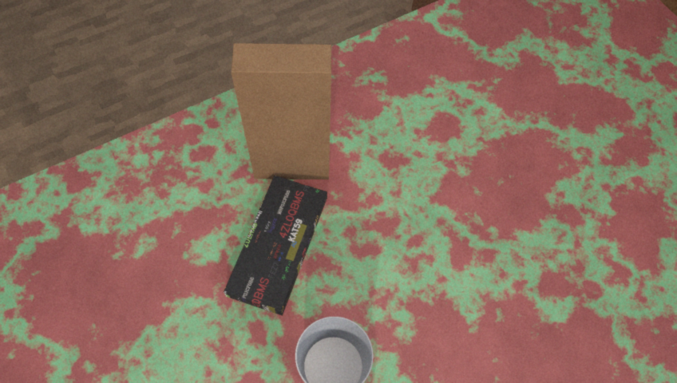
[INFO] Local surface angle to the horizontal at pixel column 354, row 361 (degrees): 0 degrees
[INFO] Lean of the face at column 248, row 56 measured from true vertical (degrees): 90 degrees
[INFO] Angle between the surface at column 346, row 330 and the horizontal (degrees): 84 degrees
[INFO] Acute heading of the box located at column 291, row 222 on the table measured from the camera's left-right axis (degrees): 72 degrees
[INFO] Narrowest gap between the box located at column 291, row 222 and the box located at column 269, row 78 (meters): 0.005 m
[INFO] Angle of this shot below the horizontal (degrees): 64 degrees
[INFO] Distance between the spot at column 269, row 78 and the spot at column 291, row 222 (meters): 0.226 m
